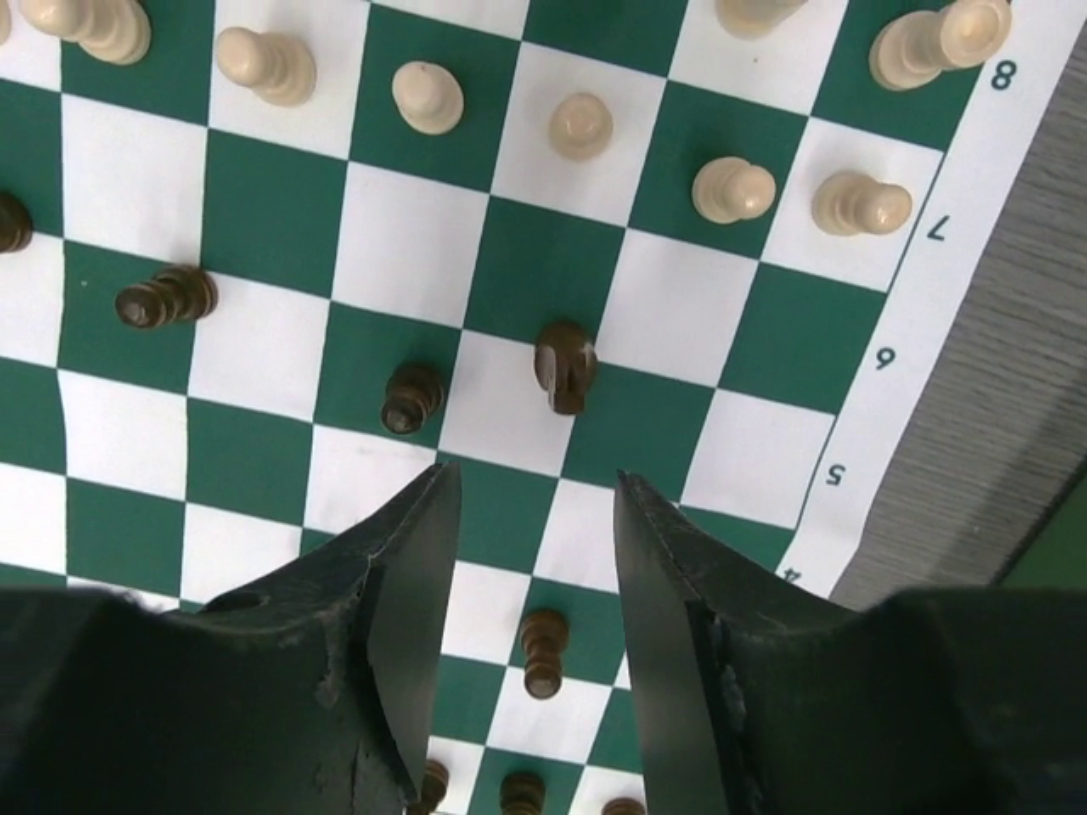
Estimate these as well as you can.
Input: Which way must the camera pan, right or left, for the dark brown pawn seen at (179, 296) to leave the frame without ever passing the middle?
Output: Right
Input: To get rid of the dark brown pawn with a single half-width crop, which side should I cut away, left or right?
Output: Left
